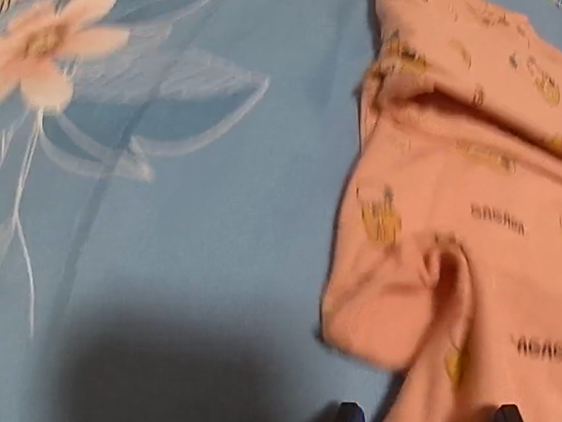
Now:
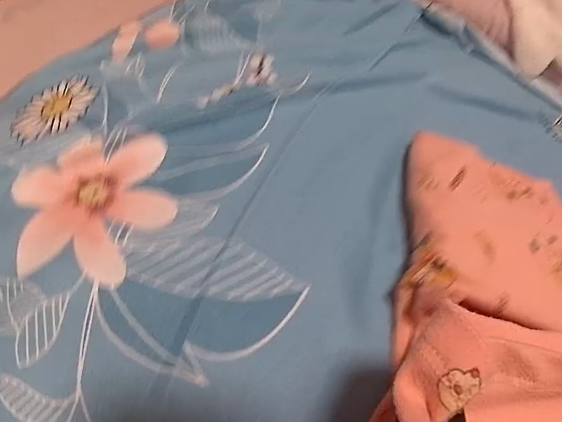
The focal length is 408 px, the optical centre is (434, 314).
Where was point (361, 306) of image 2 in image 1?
[327, 97]
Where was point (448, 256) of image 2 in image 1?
[419, 48]
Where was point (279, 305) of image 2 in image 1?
[235, 97]
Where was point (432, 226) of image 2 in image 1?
[402, 25]
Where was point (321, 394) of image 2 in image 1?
[283, 178]
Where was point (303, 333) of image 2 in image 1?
[262, 121]
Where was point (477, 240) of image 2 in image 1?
[451, 43]
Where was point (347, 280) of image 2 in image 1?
[311, 75]
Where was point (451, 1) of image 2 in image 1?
out of view
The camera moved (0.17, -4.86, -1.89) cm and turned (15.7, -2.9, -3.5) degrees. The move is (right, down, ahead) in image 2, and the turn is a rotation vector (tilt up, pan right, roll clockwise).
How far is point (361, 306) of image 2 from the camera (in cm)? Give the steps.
In image 1: (327, 97)
Lens distortion: too large to triangulate
Depth ≈ 20.2 cm
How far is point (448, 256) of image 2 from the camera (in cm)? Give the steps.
In image 1: (419, 48)
Lens distortion: too large to triangulate
Depth ≈ 21.1 cm
